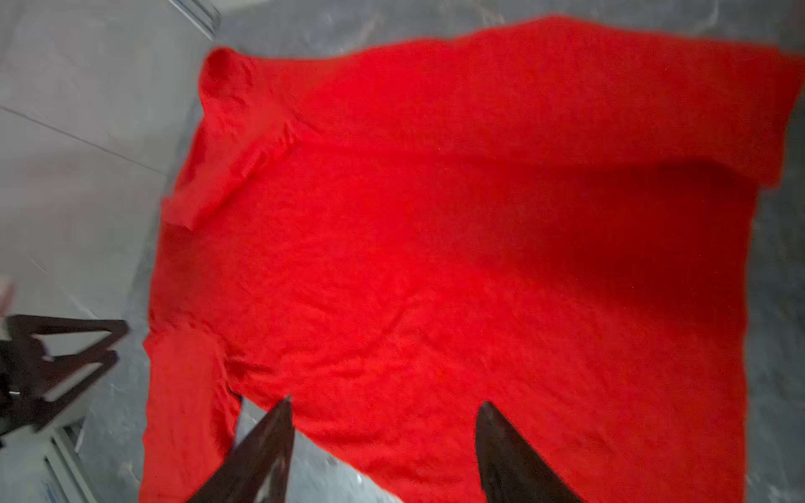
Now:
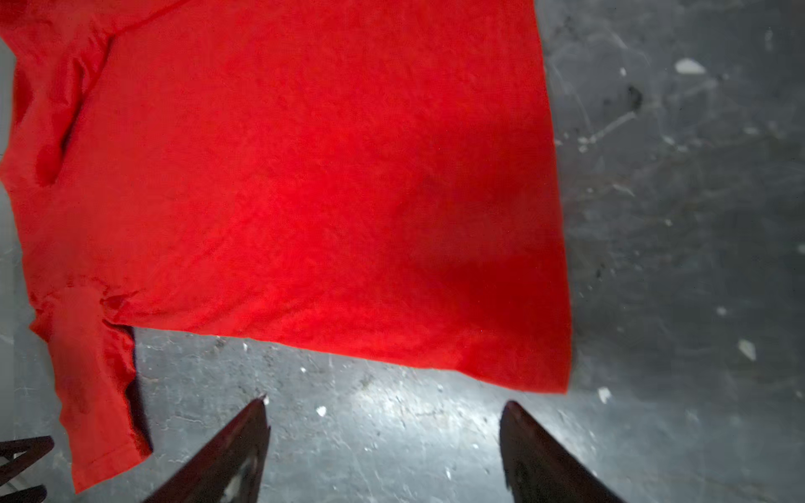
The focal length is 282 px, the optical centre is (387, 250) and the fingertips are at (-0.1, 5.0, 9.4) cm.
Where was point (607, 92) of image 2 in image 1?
out of view
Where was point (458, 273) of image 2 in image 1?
out of view
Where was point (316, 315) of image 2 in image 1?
[446, 497]
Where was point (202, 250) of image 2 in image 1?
[338, 369]
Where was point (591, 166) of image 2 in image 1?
out of view
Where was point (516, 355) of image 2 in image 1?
out of view
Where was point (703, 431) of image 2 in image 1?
out of view
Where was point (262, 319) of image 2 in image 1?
[387, 468]
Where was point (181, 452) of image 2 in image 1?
out of view
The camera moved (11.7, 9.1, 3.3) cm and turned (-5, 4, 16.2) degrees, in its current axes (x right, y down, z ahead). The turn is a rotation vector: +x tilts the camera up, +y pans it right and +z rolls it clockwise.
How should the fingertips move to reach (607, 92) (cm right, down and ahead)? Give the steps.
Match in image 1: out of view, so can't triangulate
Estimated depth ≈ 12.4 cm
Right of the camera ≈ 9.7 cm
Down from the camera ≈ -6.5 cm
From the fingertips = (right, down, depth) - fingertips = (9.7, -6.5, 12.4) - (-0.1, 5.0, 9.4) = (9.8, -11.5, 3.0) cm
Between the fingers? no
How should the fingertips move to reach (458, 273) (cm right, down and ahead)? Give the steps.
Match in image 1: out of view, so can't triangulate
Estimated depth ≈ 15.1 cm
Right of the camera = (x - centre x) * depth / focal length = (458 - 387) * 15.1 / 282 = 3.8 cm
Down from the camera = (y - centre y) * depth / focal length = (273 - 250) * 15.1 / 282 = 1.2 cm
From the fingertips = (right, down, depth) - fingertips = (3.8, 1.2, 15.1) - (-0.1, 5.0, 9.4) = (3.9, -3.8, 5.7) cm
Between the fingers? no
